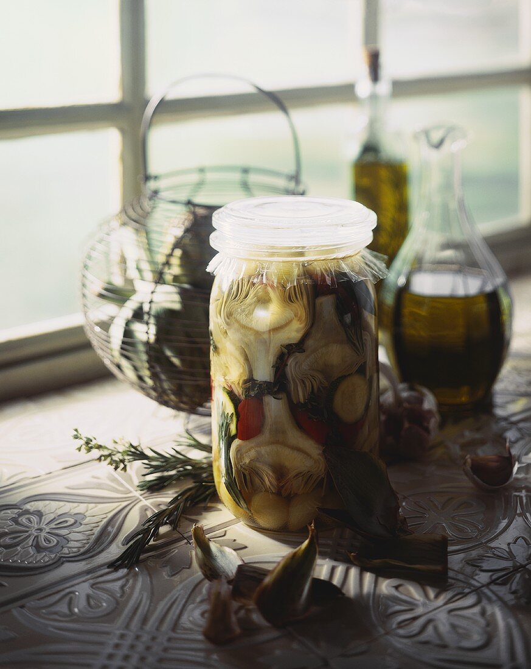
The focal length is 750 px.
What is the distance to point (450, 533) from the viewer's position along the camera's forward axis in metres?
0.63

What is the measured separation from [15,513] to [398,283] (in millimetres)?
468

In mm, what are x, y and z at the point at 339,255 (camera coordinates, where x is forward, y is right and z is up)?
(591, 58, 62)

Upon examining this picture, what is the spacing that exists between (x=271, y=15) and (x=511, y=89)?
55 centimetres

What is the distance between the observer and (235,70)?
1.14m

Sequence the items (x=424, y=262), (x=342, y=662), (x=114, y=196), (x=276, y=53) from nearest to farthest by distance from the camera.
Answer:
(x=342, y=662) → (x=424, y=262) → (x=114, y=196) → (x=276, y=53)

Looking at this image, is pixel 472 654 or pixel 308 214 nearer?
pixel 472 654

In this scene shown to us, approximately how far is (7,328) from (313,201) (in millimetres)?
496

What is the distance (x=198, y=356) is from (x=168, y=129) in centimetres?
43

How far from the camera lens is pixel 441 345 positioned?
2.67 feet

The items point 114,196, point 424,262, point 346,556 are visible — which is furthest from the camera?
point 114,196

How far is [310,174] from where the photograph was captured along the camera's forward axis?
140cm

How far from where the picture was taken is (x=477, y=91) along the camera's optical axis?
1.41 meters

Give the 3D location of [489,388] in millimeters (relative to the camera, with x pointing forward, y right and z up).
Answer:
(845, 251, -60)

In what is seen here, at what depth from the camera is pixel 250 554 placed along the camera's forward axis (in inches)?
23.6

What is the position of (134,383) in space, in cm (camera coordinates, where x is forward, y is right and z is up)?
(78, -14, -5)

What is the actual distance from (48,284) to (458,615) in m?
0.85

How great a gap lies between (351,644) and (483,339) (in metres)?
0.40

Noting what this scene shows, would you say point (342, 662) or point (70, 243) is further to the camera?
point (70, 243)

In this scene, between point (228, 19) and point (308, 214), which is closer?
point (308, 214)

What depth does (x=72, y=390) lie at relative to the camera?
3.19ft

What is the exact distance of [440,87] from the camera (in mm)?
1329

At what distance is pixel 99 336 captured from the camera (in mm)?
803
